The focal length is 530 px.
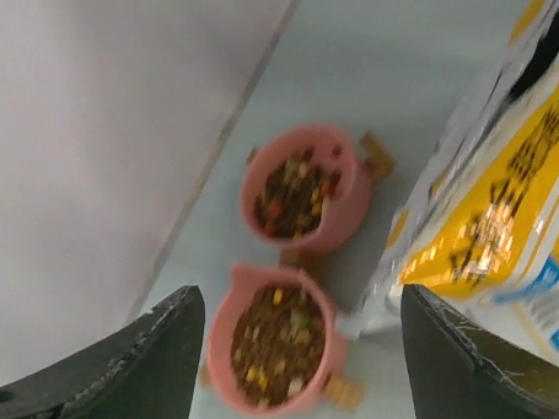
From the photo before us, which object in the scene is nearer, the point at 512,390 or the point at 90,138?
the point at 512,390

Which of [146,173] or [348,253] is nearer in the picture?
[348,253]

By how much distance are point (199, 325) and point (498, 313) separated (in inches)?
6.28

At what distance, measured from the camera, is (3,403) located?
71mm

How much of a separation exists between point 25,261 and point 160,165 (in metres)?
0.18

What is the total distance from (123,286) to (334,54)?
37.1 cm

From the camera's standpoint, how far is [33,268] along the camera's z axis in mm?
544

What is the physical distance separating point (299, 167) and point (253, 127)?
0.481 feet

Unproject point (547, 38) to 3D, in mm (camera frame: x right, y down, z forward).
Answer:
(89, -57, 173)

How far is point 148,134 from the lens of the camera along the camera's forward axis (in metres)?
0.61

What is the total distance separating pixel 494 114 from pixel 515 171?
0.05 metres

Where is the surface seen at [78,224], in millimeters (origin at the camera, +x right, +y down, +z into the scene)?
(-212, 16, 570)

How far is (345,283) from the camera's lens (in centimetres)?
49.4

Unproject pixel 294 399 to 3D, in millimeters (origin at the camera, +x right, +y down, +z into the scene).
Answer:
(12, 152, 415)

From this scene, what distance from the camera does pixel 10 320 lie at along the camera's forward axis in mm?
538

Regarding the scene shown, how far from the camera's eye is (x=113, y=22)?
54.8 centimetres

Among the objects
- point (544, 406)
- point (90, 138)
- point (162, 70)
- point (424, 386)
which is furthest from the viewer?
point (162, 70)

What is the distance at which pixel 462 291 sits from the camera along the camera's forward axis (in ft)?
0.70

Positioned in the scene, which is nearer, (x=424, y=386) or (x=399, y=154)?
(x=424, y=386)

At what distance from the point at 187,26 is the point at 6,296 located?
1.139 feet

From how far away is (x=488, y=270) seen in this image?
0.21 m

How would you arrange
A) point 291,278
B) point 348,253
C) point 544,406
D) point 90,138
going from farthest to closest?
1. point 90,138
2. point 348,253
3. point 291,278
4. point 544,406

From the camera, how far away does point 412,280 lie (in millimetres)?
205
